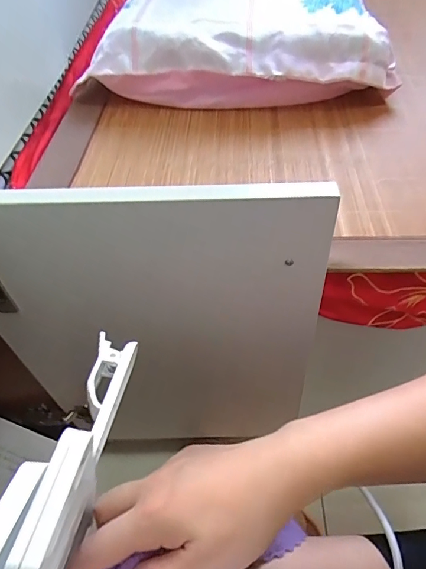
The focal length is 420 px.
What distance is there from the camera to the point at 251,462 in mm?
247

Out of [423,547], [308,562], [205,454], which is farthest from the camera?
[423,547]

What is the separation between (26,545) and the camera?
0.14 metres

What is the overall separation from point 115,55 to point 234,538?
1.790 feet

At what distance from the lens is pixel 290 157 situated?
491 mm

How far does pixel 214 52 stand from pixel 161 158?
0.15m

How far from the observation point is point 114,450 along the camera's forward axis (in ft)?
2.44

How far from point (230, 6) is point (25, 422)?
0.72 meters

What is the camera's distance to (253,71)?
518 millimetres

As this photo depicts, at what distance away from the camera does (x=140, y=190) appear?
31.4cm

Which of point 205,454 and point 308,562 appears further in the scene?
point 308,562

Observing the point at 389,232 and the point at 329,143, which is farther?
the point at 329,143

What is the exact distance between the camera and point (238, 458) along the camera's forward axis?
0.825 feet

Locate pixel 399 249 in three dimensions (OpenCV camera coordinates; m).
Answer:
(0.181, -0.034, 0.393)

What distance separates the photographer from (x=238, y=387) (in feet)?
1.83

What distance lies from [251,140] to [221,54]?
0.11 m

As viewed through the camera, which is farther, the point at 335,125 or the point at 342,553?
the point at 335,125

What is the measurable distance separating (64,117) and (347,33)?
373 mm

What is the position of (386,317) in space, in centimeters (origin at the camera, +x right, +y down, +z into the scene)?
(18.0, 3.5, 42.0)

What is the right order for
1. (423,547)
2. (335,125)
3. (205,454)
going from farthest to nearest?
(335,125) > (423,547) > (205,454)

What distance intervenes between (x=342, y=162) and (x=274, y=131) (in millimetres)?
106

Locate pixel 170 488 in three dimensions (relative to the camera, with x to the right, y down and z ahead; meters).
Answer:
(-0.024, 0.120, 0.247)

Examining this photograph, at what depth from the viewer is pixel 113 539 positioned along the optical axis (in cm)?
23.9
